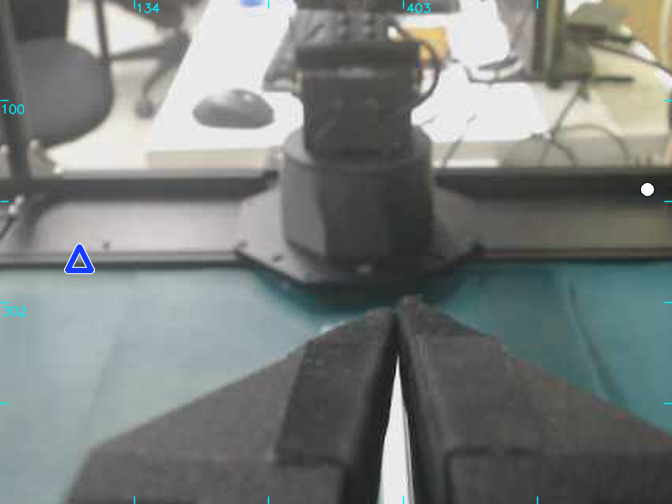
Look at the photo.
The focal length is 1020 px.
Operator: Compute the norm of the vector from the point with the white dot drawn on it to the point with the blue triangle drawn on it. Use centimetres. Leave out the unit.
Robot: 46.8
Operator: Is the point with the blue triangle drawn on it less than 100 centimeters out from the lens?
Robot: yes
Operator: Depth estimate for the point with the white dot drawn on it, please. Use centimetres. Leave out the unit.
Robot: 86.2
